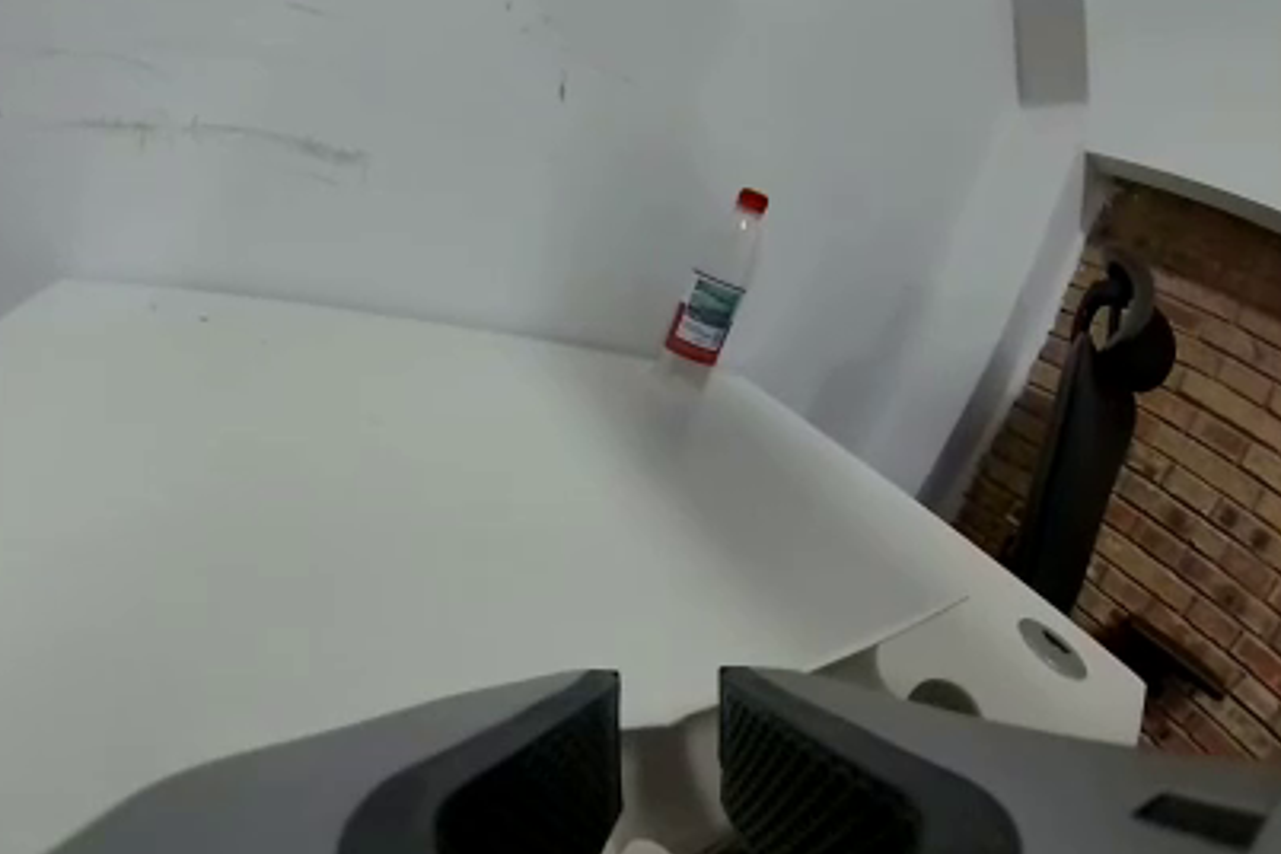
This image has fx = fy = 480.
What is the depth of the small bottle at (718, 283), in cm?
53.5
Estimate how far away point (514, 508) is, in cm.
25.9
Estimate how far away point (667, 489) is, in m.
0.34
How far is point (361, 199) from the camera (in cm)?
38.4
